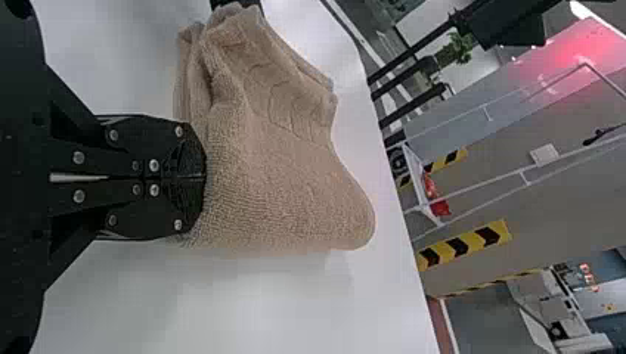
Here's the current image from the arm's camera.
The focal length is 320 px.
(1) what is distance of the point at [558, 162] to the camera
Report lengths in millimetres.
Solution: ~1807 millimetres
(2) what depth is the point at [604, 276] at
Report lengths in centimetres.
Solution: ~927.5 centimetres
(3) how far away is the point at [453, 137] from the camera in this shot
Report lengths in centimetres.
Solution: ~235.0 centimetres
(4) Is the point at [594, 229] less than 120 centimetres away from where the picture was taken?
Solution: no
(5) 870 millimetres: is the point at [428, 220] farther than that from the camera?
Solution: yes
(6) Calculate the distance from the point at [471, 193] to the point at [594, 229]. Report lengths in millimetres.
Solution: ~684 millimetres
